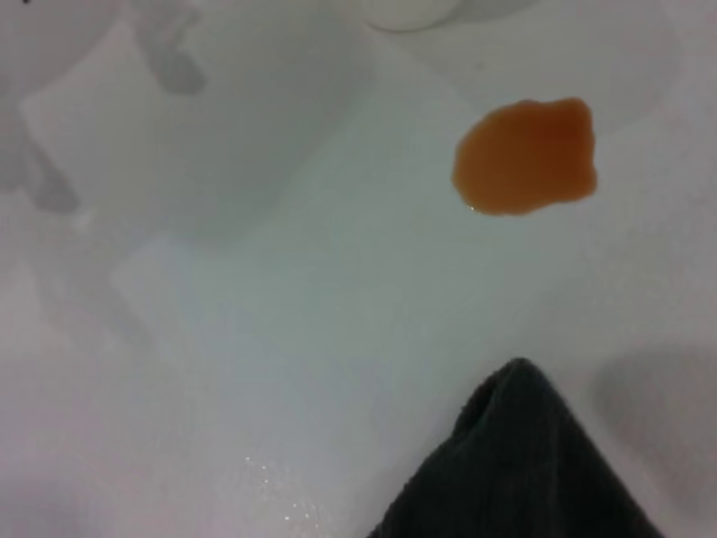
3D dist the stain seen at <525, 155> to pixel <211, 231> (metres) ... 0.111
depth reading for the stain seen at <525, 155> (metres) ... 0.231
camera depth of pixel <211, 231> (metres) ... 0.236
pixel <299, 415> observed depth (metres) ... 0.217
pixel <117, 204> depth value (metres) ... 0.242
sensor-to-pixel <329, 103> distance (metres) ... 0.244
pixel <186, 56> distance to camera (metres) ... 0.255
